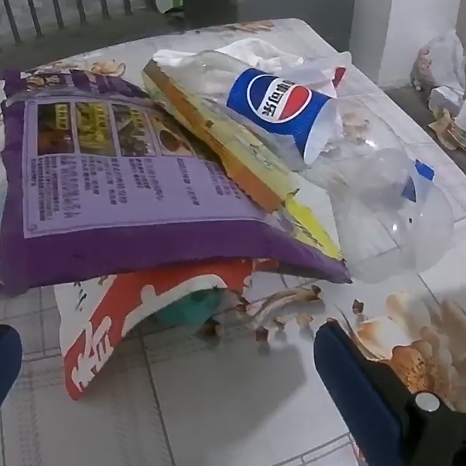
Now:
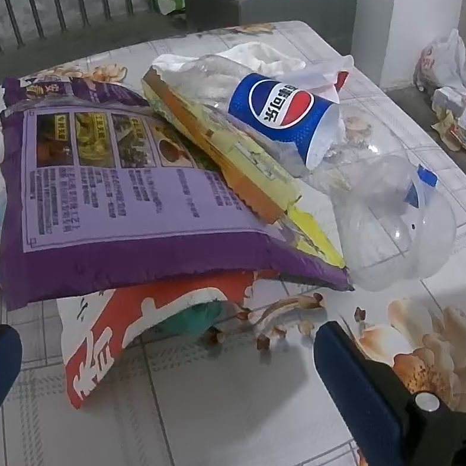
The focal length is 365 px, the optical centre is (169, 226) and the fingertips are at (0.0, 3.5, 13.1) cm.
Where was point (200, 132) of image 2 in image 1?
[200, 123]
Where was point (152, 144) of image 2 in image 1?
[152, 134]
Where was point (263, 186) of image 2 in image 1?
[262, 176]
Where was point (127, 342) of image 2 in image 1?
[126, 330]
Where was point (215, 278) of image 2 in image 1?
[214, 265]
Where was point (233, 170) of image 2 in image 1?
[232, 161]
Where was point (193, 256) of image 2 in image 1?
[193, 243]
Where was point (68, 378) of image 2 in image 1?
[66, 370]
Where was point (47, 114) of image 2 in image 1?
[47, 104]
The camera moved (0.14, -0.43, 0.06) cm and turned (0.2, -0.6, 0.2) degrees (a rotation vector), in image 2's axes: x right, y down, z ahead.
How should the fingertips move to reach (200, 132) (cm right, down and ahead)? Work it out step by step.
In image 1: (200, 123)
Lens distortion: small
Without the rotation = (200, 123) rotated by (-0.2, 0.6, -0.2) degrees = (203, 124)
Shift in y = 124 − 132 = -8 px, too small to triangulate
Estimated depth ≈ 16.8 cm
Right of the camera ≈ 1.5 cm
Down from the camera ≈ -4.5 cm
From the fingertips = (right, down, depth) − fingertips = (1.5, -4.5, 16.8) − (0.0, 3.5, 13.1) = (1.5, -8.0, 3.7) cm
Would the fingertips close on that exact spot? no
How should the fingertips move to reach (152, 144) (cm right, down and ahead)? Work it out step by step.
In image 1: (152, 134)
Lens distortion: small
Without the rotation = (152, 134) rotated by (-0.2, 0.6, -0.2) degrees = (156, 135)
Shift in y = 135 − 144 = -9 px, too small to triangulate
Estimated depth ≈ 16.3 cm
Right of the camera = (x − centre x) × depth ÷ focal length = (152 − 169) × 16.3 ÷ 365 = -0.8 cm
Down from the camera = (y − centre y) × depth ÷ focal length = (144 − 226) × 16.3 ÷ 365 = -3.7 cm
From the fingertips = (right, down, depth) − fingertips = (-0.8, -3.7, 16.3) − (0.0, 3.5, 13.1) = (-0.8, -7.2, 3.2) cm
Would the fingertips close on that exact spot? no
